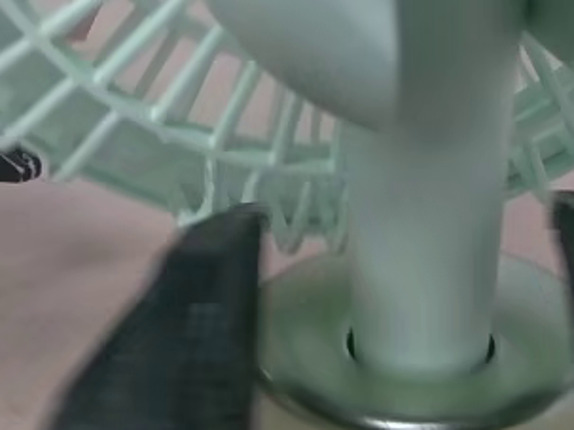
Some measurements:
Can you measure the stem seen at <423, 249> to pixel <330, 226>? Estimated: 20 mm.
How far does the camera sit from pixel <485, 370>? That's 99 mm.
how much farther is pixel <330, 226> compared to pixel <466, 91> Pixel <330, 226> sits 32 mm further back.
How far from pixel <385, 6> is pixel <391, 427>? ~55 mm
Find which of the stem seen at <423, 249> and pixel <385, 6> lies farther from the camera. Looks like the stem seen at <423, 249>.
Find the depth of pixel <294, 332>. 105 mm from the camera.
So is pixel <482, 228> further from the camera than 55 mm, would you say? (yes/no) yes
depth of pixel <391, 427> About 92 mm from the camera.
